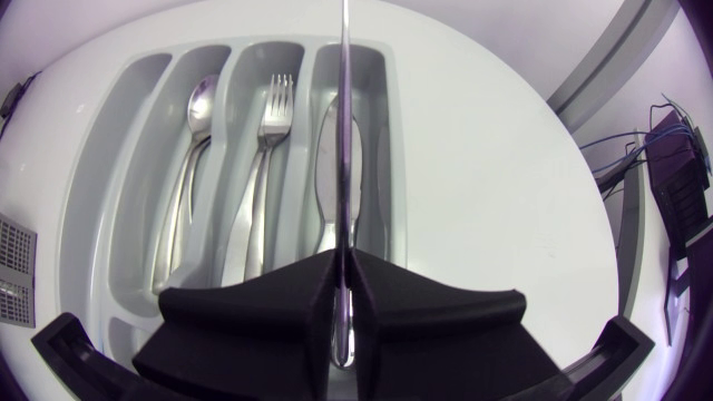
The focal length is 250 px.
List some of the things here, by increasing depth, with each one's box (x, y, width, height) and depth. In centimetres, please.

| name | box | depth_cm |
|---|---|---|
| silver spoon | [152, 75, 66, 219] | 15.8 |
| silver fork | [222, 75, 71, 211] | 16.6 |

